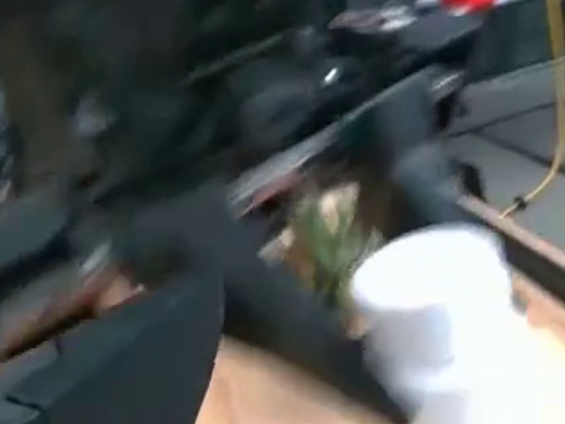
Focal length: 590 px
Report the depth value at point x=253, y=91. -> Point x=253, y=91 sits about 17.4 cm away.
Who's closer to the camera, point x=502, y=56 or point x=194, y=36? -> Point x=194, y=36 is nearer.
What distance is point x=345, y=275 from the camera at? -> Close to 39.2 cm.
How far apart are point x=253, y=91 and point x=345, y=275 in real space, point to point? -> I'd say 23.8 cm.
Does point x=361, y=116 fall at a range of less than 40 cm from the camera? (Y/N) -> Y.
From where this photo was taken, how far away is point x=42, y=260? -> Roughly 15.2 cm.
